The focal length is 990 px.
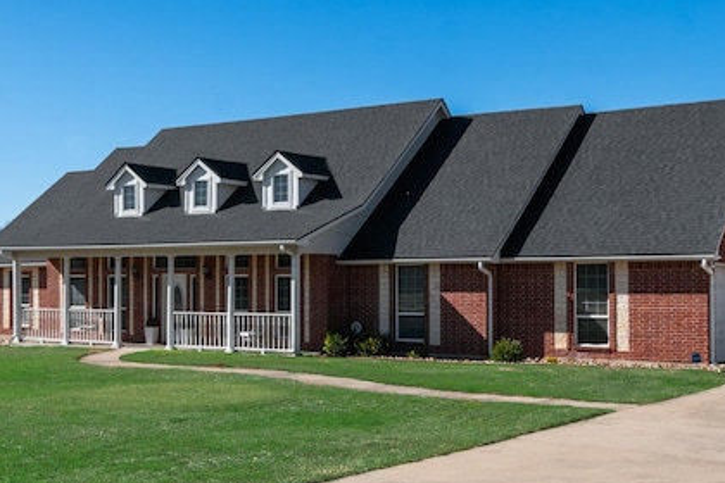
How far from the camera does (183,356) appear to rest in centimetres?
2664

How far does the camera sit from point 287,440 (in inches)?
494

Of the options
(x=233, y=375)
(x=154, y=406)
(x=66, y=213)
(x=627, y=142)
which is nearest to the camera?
(x=154, y=406)

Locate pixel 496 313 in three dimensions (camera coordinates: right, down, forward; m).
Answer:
(3.45, 1.85, 25.44)

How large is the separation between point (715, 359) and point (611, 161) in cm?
666

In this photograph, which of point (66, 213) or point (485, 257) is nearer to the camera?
point (485, 257)

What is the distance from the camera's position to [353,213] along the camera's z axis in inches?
1088

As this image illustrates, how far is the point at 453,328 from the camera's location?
2584 cm

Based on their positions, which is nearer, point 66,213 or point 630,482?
point 630,482

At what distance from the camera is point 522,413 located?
1504 centimetres

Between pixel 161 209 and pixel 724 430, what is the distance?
21809 mm

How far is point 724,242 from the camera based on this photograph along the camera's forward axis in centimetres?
2336

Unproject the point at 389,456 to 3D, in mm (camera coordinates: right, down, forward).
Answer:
(309, 2477, 11409)

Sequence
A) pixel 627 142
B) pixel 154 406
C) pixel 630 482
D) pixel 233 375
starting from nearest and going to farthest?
pixel 630 482
pixel 154 406
pixel 233 375
pixel 627 142

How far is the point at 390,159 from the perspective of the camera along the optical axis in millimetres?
29518

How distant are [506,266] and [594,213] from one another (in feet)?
8.59

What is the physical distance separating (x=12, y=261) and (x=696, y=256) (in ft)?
76.6

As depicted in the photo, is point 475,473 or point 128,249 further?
point 128,249

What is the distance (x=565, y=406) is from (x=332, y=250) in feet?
40.6

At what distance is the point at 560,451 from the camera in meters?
11.9

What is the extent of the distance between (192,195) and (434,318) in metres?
9.21

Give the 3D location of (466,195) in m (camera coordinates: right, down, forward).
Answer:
(2.92, -1.28, 27.64)

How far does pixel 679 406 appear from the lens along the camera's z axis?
1609 cm
